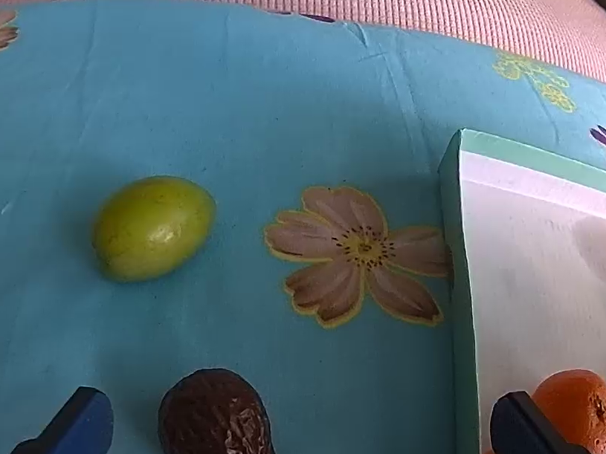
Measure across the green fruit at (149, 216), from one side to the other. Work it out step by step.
Real size ≈ 3.5 cm
Edges: (135, 182), (172, 269)
Apparent size = √((172 - 135)² + (269 - 182)²) = 95 px
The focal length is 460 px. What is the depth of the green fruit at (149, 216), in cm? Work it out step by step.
Distance from the camera = focal length × real size / apparent size = 460 × 3.5 / 95 = 16.9 cm
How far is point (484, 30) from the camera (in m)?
0.360
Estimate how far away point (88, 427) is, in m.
0.094
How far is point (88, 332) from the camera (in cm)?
15.5
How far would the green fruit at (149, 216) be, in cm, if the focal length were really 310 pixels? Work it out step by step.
Distance from the camera = focal length × real size / apparent size = 310 × 3.5 / 95 = 11.4 cm
